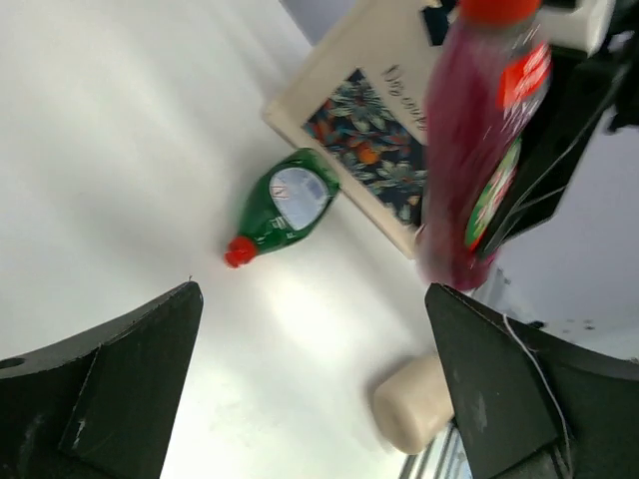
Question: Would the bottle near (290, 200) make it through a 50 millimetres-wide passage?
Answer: no

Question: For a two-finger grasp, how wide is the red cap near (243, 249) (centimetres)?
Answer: My estimate is 3.5 centimetres.

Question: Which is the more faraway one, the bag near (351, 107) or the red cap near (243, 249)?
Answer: Farther: the bag

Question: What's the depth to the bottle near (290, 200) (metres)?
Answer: About 0.470 metres.

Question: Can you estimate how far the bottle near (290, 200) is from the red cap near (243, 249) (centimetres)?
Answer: Around 9.6 centimetres.

